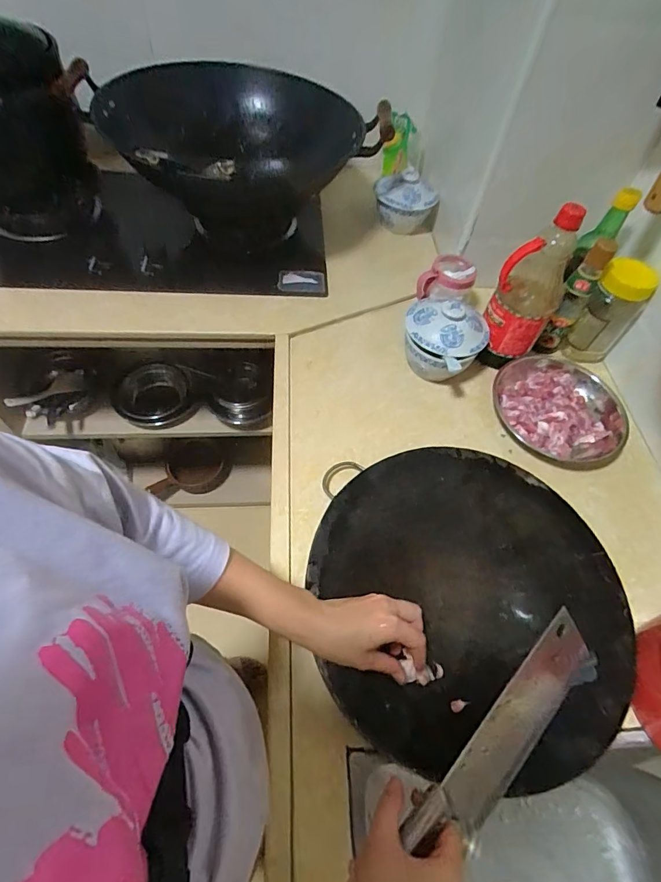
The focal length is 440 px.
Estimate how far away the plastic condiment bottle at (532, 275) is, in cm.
67.6
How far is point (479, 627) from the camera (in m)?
0.508
